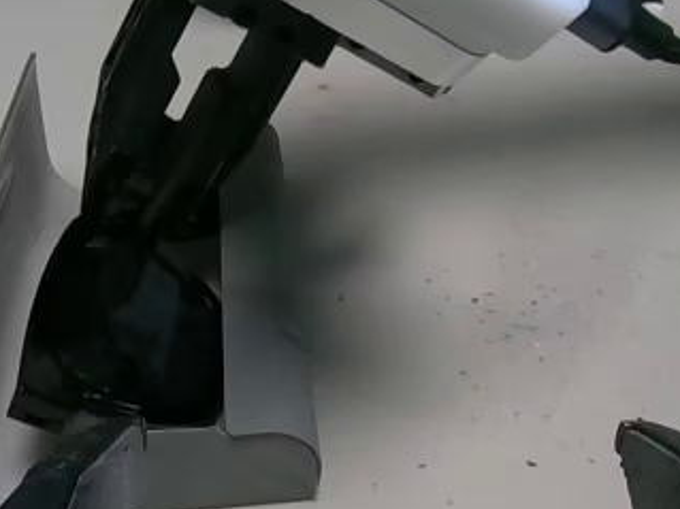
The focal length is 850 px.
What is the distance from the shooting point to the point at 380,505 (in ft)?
0.632

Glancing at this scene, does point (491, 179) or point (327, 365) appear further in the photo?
point (491, 179)

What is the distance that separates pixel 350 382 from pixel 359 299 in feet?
0.117

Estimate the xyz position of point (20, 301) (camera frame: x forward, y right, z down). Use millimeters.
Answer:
(236, -92, 14)

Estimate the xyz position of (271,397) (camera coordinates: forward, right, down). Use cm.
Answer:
(19.1, -1.6, 3.3)

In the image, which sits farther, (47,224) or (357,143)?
(357,143)

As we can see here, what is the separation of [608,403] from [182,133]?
5.13 inches

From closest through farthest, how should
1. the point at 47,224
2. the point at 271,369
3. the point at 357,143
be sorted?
the point at 271,369
the point at 47,224
the point at 357,143

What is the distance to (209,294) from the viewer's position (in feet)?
0.730

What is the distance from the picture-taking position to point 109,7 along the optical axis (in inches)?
17.86

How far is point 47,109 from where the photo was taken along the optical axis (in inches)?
14.22

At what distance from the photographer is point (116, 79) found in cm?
21.1

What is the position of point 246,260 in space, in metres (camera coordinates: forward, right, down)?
(0.232, -0.026, 0.002)

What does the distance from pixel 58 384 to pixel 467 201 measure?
0.159m

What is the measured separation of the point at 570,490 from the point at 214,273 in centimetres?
11.5

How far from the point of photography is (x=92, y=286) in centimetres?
20.4

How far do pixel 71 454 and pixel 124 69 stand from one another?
0.129m

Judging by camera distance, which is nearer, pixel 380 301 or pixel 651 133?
pixel 380 301

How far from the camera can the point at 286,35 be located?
0.196 metres

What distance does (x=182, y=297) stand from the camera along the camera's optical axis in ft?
0.702

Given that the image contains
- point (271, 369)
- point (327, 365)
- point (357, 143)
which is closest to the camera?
point (271, 369)

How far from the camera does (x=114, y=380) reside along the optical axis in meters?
0.195

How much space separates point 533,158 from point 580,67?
8.3 cm
